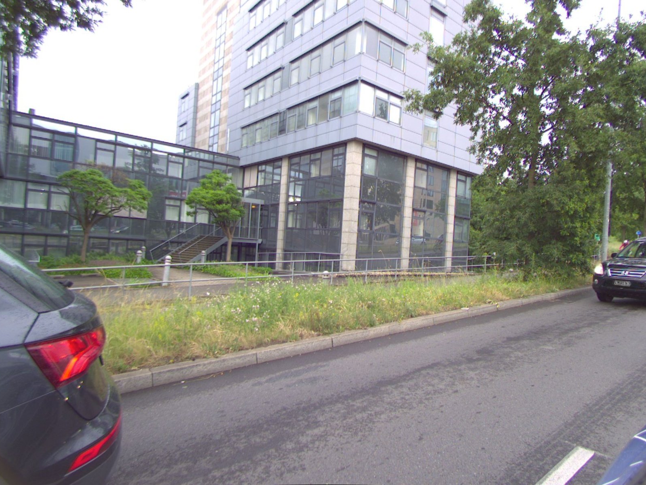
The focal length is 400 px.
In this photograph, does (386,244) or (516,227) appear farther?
(386,244)

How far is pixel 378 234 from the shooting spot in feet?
84.3

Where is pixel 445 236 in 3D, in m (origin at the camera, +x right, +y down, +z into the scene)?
(9.19, -0.41, 29.98)

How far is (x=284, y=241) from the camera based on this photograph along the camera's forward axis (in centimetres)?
2987

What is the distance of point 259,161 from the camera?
33.2 metres

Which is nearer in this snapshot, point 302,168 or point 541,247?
point 541,247

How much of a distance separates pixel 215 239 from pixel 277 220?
4798 millimetres

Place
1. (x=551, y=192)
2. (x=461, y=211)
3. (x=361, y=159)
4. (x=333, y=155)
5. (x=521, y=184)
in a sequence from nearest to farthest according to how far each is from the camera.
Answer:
(x=551, y=192) < (x=521, y=184) < (x=361, y=159) < (x=333, y=155) < (x=461, y=211)

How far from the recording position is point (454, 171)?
30117 millimetres

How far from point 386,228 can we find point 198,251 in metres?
13.1

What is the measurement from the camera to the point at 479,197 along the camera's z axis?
53.8m

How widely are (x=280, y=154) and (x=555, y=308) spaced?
23964 mm

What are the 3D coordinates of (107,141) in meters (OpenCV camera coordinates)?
(-15.53, -7.02, 28.86)

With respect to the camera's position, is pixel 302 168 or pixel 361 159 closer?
pixel 361 159

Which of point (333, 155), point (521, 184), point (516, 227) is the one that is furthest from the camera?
point (333, 155)

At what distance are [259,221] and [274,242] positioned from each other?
2369mm

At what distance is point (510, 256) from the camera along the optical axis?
40.3ft

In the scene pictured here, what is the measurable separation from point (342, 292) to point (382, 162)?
58.7 feet

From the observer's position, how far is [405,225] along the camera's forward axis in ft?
88.7

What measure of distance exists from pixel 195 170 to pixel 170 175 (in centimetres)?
470

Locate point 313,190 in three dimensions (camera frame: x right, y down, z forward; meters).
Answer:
(-0.67, -3.39, 27.22)

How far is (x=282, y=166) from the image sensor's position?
30.3 m

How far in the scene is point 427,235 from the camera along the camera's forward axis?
94.1ft
